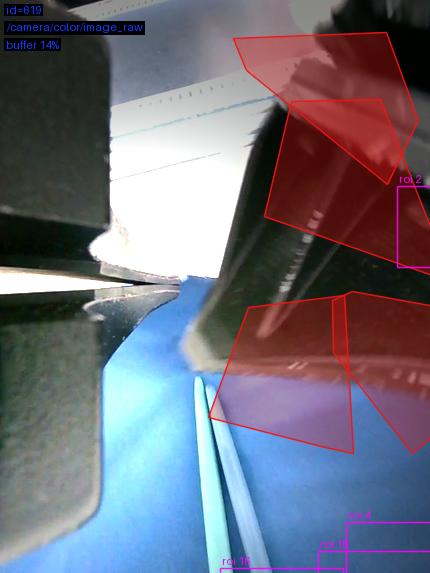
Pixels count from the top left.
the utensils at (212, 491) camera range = 15.0 cm
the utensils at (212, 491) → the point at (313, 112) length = 14.8 cm
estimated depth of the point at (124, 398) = 18.2 cm
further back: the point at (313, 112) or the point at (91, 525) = the point at (91, 525)
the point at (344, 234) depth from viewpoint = 7.9 cm
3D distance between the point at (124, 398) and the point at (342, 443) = 10.8 cm
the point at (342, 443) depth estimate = 15.2 cm
